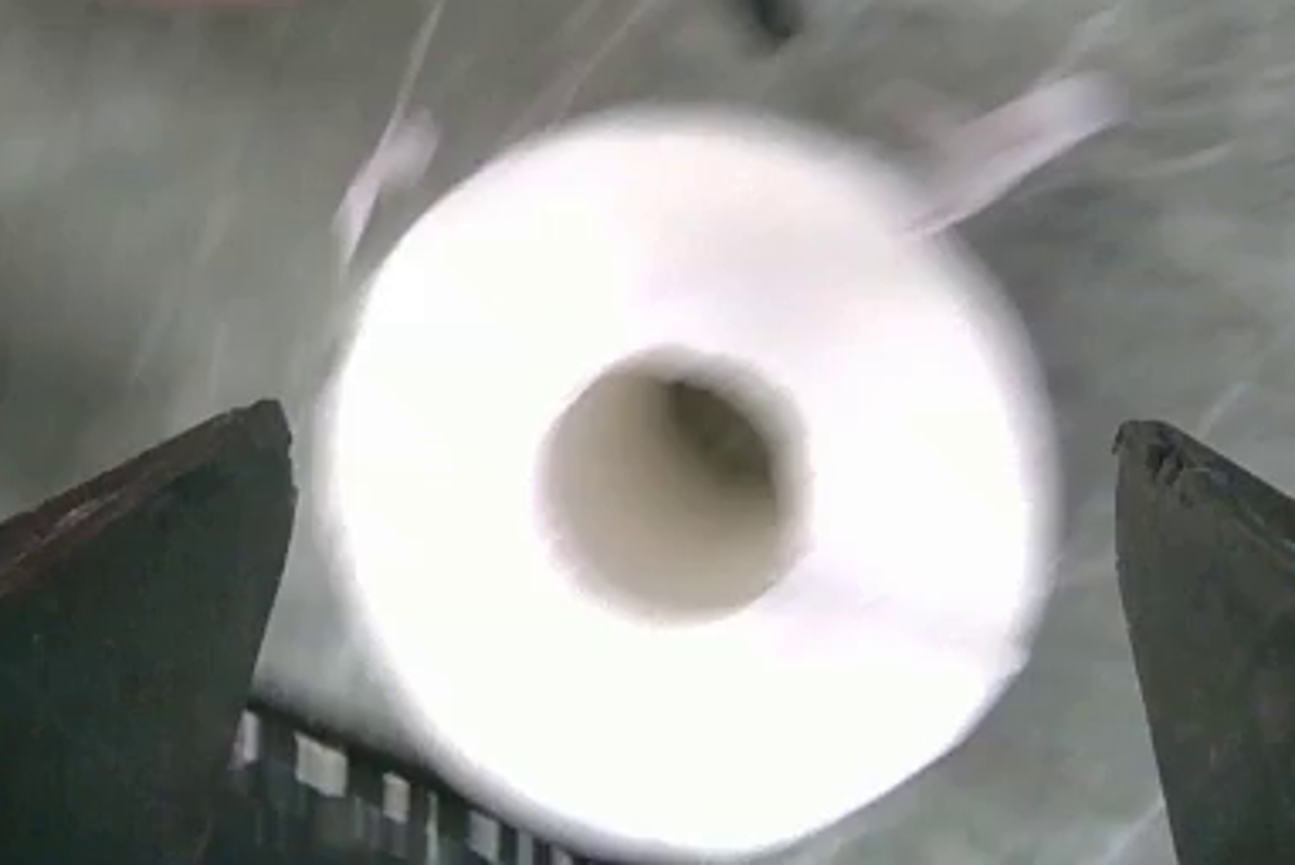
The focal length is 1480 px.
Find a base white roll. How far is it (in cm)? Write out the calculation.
Pixel: (686, 418)
Edges: (525, 146), (855, 808)
Size in pixels = √((855 − 525)² + (808 − 146)²) = 740 px
Actual size ≈ 10.9 cm
Distance = focal length × actual size ÷ size in pixels = 1480 × 10.9 ÷ 740 = 21.8 cm
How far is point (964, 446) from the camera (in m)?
0.213
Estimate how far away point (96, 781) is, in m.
0.107
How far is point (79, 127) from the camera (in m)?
0.347
